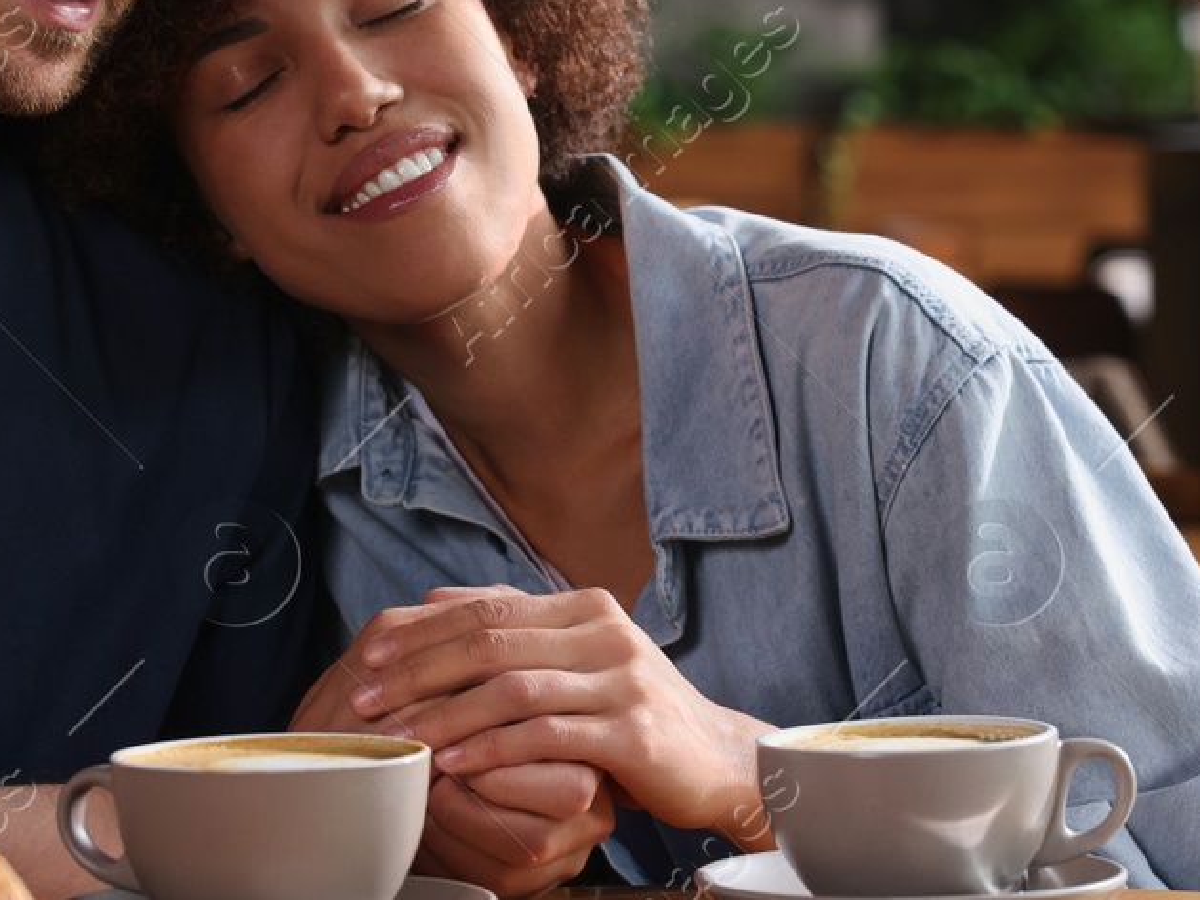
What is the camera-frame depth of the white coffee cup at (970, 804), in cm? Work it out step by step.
Edges: (759, 795), (1136, 795)
Physical span across the line of sight ≈ 15.3 cm
Apparent span = 1136 − 759 = 377 px
Focal length ≈ 2930 px
Distance from the camera = focal length × physical span ÷ apparent span = 2930 × 15.3 ÷ 377 = 118.9 cm
